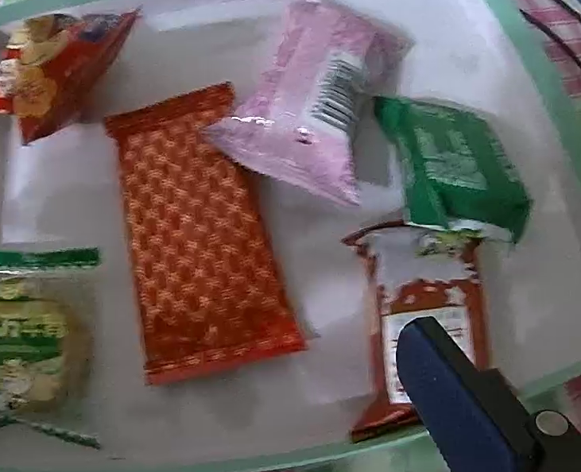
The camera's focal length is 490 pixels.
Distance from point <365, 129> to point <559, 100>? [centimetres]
10.0 centimetres
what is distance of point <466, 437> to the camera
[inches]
3.3 inches
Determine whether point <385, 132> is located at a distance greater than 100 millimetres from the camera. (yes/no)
Yes
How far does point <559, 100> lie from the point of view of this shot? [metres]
0.204 metres
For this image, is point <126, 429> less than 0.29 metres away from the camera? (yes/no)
Yes
